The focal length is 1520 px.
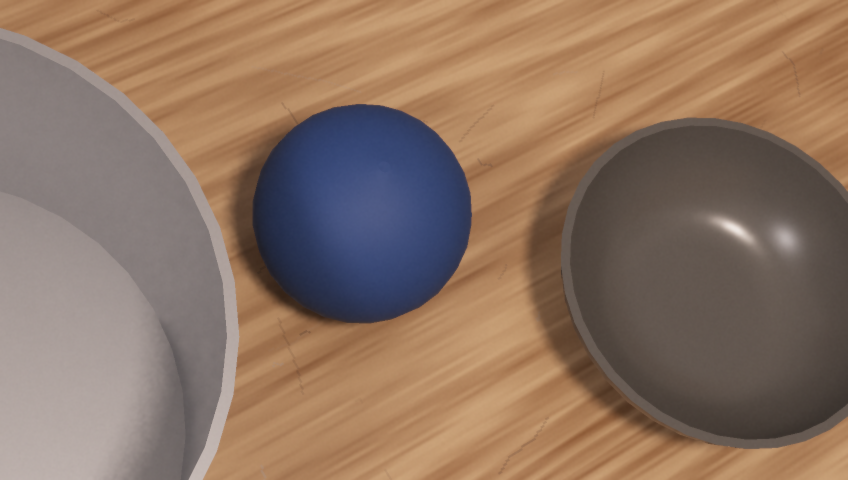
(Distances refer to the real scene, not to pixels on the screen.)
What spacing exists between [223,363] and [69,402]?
9.8 cm

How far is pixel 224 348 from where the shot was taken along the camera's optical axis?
1.229 feet

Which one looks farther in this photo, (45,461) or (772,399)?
(772,399)

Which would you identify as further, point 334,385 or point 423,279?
point 334,385

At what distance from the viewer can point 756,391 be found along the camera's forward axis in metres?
0.50

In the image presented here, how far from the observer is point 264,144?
0.50m

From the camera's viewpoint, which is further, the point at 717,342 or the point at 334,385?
the point at 717,342

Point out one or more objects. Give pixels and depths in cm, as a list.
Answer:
- ball (362, 213): 42.9 cm

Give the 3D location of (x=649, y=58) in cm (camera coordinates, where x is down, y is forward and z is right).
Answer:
(-6.6, 55.0, 8.2)

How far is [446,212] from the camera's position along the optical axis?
17.35 inches

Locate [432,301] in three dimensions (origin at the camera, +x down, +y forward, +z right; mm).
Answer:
(20, 493, 3)

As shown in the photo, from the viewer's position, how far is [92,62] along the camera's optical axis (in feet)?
1.64

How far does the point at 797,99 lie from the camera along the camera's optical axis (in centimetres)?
55.7

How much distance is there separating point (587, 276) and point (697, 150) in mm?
59

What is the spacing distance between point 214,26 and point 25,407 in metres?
0.15

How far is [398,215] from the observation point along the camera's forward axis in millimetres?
431

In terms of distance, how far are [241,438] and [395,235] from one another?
0.273ft

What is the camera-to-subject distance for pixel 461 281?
0.50m
